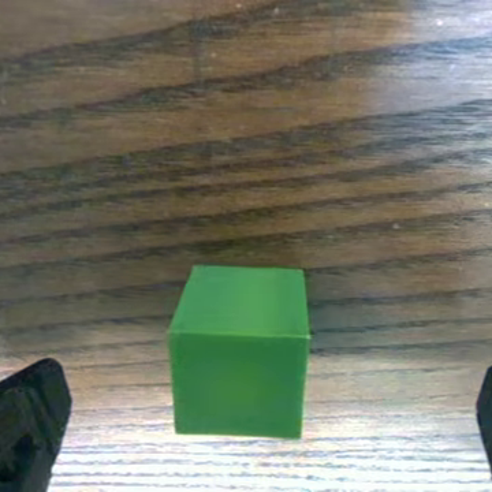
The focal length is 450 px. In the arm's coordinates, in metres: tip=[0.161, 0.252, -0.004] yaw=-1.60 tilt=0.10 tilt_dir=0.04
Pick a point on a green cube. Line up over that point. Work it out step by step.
Green cube: pixel (238, 327)
Going straight down, the gripper lands at: (272, 387)
Gap right in the picture ~ -0.007 m
Gap up in the picture ~ 0.021 m
Picture right, in the arm's axes = (cos(yaw), sin(yaw)) = (cos(-1.60), sin(-1.60)) = (-0.029, -1.000)
Picture up, in the arm's axes = (-sin(yaw), cos(yaw)) = (1.000, -0.029)
Move = gap right * picture right + gap up * picture up = -0.007 * (-0.029, -1.000) + 0.021 * (1.000, -0.029) = (0.021, 0.006) m
Goal = tip + move = (0.161, 0.252) + (0.021, 0.006) = (0.182, 0.258) m
Length of the move = sqrt(0.021**2 + 0.006**2) = 0.022 m
Lined up before the move (within 0.02 m)? 0.022 >= 0.02, so no
